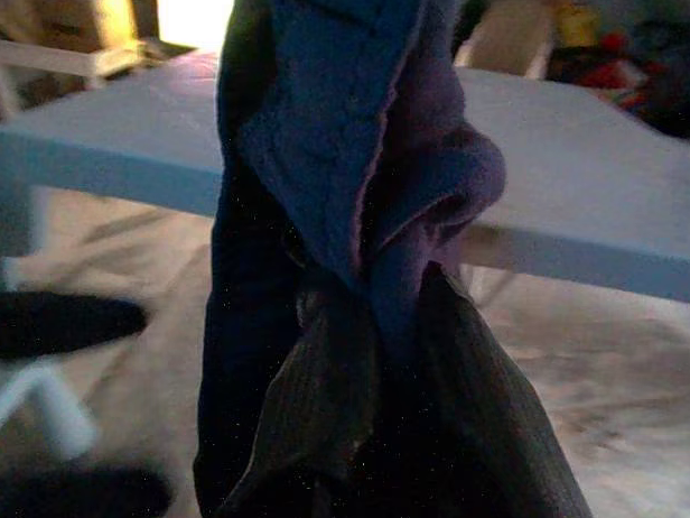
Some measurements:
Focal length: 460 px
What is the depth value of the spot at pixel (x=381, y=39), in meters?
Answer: approximately 0.060 m
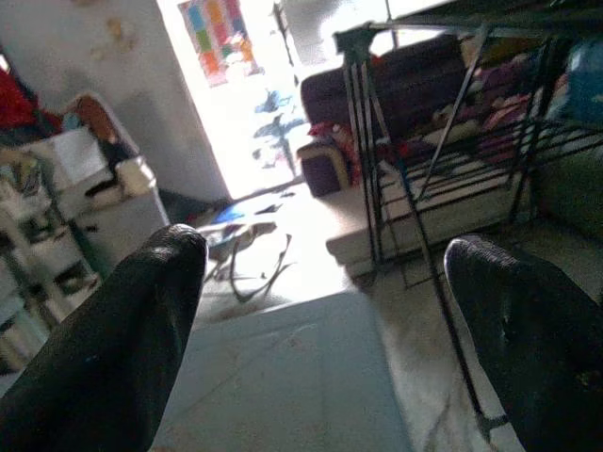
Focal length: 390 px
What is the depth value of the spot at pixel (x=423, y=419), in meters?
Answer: approximately 0.941 m
